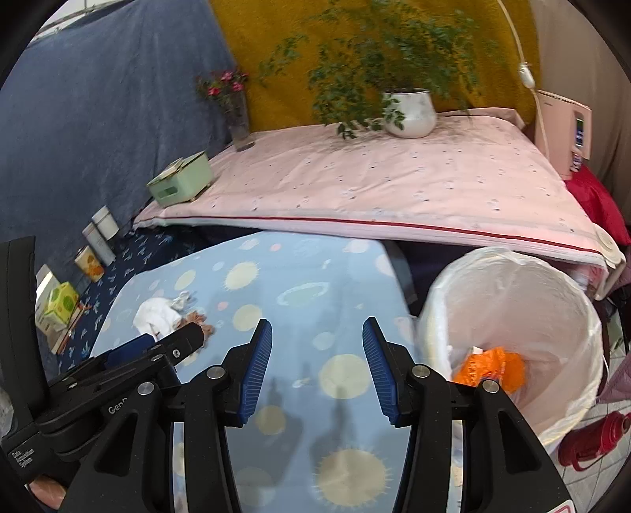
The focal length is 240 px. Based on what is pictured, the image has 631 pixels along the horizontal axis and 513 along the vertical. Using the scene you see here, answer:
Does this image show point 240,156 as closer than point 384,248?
No

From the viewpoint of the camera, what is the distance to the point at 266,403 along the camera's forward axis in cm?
22.8

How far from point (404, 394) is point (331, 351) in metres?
0.19

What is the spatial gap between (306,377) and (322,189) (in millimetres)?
335

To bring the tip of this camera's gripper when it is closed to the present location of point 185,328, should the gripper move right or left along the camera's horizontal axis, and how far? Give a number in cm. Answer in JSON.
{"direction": "left", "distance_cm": 9.1}

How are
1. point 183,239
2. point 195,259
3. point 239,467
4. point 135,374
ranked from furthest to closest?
point 183,239
point 195,259
point 239,467
point 135,374

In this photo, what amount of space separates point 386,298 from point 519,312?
0.759ft

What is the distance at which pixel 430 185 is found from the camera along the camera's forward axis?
1.250ft

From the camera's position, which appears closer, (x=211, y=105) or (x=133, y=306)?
(x=133, y=306)

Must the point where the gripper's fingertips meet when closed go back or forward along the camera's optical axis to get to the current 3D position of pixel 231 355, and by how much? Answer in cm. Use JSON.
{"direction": "back", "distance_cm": 4.1}

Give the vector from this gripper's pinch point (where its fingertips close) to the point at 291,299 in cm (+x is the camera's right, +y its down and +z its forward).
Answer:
(-3.6, 0.9, 19.7)

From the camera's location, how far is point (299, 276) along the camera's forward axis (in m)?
0.35

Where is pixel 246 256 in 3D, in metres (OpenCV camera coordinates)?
(-0.126, -0.016, 0.426)

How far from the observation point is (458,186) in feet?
1.19

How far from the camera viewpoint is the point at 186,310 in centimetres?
36.8

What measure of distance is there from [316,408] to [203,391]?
18.2 centimetres

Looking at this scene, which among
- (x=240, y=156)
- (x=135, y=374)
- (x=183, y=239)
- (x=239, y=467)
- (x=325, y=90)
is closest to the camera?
(x=135, y=374)

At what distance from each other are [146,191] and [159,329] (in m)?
0.83

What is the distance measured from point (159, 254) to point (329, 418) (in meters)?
0.70

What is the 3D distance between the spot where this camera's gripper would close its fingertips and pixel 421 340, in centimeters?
14.7

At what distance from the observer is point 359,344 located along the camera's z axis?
0.25 m

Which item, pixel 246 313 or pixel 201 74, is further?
pixel 201 74

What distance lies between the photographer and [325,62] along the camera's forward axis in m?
0.55

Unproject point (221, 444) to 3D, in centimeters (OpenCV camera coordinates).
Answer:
(-2.5, 4.8, 4.8)

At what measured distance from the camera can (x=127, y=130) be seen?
65.8 cm

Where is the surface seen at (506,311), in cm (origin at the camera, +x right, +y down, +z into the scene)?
(29.7, 7.3, 29.5)

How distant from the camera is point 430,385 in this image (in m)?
0.07
